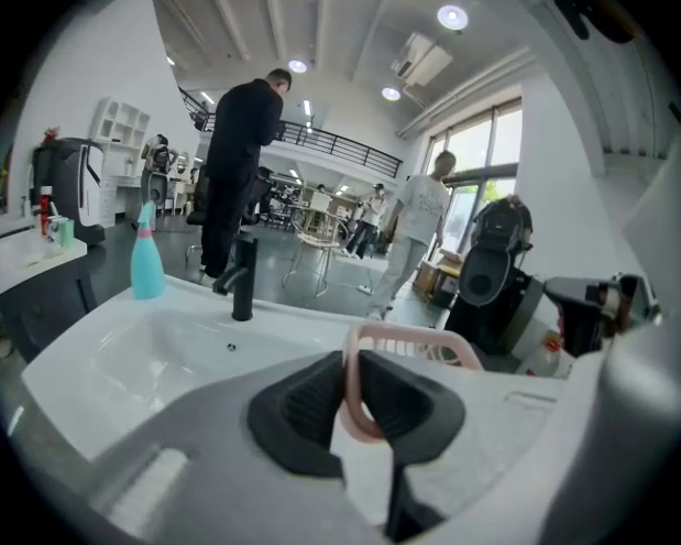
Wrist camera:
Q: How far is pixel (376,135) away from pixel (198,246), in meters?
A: 6.296 m
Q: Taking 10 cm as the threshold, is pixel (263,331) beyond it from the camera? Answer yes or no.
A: yes
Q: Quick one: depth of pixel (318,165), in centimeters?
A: 491.8 cm
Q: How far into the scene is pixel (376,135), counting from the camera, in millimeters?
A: 4825 mm
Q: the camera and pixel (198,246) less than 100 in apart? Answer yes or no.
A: yes
